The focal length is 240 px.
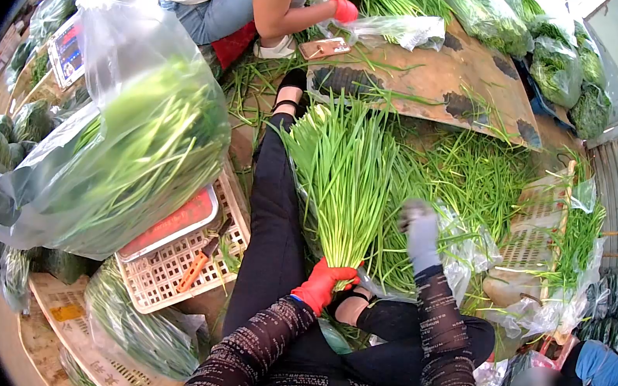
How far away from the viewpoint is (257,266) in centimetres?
45.9

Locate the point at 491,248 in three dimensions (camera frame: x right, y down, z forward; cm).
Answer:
(63.3, 19.2, 64.0)

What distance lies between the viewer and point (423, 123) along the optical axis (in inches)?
31.65

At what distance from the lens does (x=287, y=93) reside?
66.5cm

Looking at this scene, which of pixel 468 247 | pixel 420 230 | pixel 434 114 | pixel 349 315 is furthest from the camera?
pixel 434 114

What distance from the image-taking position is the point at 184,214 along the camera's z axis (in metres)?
0.43

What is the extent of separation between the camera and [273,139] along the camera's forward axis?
598 mm

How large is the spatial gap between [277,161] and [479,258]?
754 mm

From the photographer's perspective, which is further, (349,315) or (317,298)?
(349,315)

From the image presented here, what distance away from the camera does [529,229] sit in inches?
23.14

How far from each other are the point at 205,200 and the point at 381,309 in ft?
1.56

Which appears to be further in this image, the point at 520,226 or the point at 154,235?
the point at 520,226

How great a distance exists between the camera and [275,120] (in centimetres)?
63.7

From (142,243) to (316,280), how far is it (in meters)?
0.37

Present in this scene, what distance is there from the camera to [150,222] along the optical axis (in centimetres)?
38.6

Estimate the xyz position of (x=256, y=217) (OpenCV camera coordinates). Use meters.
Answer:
(-0.119, 0.055, 0.527)

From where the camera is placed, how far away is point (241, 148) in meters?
0.72

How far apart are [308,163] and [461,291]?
56.6cm

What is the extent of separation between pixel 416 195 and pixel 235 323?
59.5cm

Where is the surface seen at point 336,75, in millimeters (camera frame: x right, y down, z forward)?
(83, -381, 706)

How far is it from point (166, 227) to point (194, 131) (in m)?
0.23

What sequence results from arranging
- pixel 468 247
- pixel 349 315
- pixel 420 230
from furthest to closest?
pixel 468 247 → pixel 349 315 → pixel 420 230

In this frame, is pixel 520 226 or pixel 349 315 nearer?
pixel 349 315
